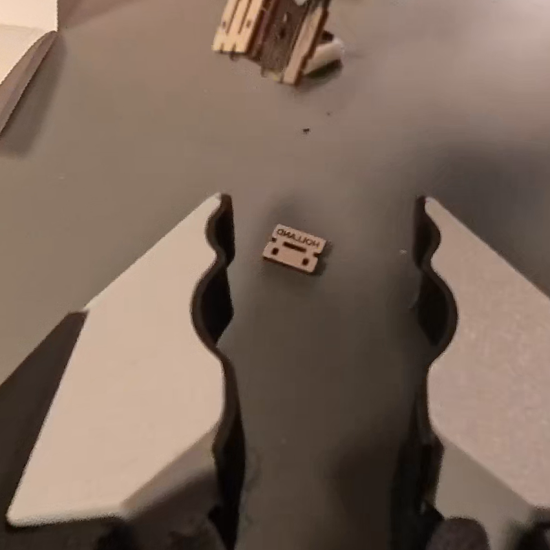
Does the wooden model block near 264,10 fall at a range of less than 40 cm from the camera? yep
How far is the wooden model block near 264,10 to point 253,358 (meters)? roughly 0.109 m
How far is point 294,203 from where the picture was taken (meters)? roughly 0.212 m
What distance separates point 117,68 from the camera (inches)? roughly 9.9 in
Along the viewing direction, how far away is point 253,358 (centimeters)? roughly 17.8 cm
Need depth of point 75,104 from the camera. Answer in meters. roughly 0.238 m
